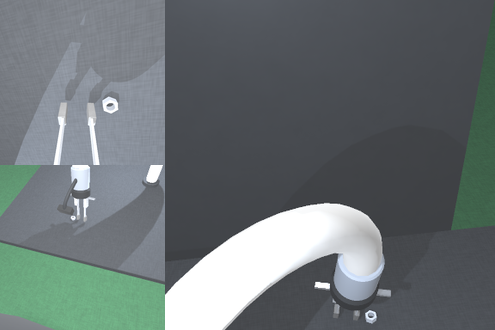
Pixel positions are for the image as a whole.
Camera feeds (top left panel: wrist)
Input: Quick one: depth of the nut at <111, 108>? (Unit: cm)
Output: 14.4 centimeters
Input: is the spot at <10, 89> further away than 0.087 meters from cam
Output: Yes
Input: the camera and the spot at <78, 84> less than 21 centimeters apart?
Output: Yes
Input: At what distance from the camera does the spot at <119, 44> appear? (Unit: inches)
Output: 4.7 inches
